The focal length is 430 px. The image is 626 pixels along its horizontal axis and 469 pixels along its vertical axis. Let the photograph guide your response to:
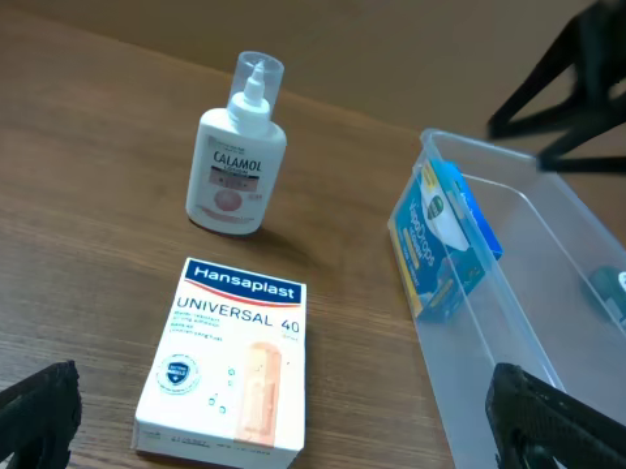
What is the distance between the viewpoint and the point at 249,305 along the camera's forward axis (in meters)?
0.250

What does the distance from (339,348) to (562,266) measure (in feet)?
0.685

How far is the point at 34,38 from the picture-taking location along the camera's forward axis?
0.486 m

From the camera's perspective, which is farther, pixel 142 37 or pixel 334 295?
pixel 142 37

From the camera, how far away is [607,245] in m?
0.334

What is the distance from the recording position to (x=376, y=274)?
0.369 m

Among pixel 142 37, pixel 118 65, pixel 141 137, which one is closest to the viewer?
pixel 141 137

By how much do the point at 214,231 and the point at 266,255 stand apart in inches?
1.87

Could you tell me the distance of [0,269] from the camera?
0.256 metres

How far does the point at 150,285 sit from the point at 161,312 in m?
0.023

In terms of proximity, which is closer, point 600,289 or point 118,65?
point 600,289

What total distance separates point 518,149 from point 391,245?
35.8 cm

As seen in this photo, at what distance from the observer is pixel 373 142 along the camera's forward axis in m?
0.557

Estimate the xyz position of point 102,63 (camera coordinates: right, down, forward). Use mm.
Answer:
(-254, -207, 492)

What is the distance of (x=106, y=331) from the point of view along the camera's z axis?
0.250 m

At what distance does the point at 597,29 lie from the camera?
0.232m

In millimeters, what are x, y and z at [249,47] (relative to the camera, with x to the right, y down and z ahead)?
(-85, -250, 560)

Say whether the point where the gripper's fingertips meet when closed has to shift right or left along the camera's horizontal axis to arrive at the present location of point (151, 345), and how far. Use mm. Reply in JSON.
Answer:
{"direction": "left", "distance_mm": 92}

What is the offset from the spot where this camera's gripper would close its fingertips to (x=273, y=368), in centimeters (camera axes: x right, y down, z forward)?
(-1.5, 3.8, 13.2)

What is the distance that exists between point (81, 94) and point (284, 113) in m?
0.235

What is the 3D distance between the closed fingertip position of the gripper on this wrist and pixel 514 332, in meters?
0.180

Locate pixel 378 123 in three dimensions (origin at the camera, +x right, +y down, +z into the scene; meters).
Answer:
(0.092, -0.159, 0.609)

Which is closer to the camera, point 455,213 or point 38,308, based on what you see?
point 38,308

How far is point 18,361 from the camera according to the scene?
0.220 metres

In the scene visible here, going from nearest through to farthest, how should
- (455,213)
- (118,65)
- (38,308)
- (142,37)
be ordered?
(38,308) < (455,213) < (118,65) < (142,37)

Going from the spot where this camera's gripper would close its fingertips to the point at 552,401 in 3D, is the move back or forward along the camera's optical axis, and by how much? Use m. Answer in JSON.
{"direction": "back", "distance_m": 0.018}

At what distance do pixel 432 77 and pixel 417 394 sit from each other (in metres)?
0.442
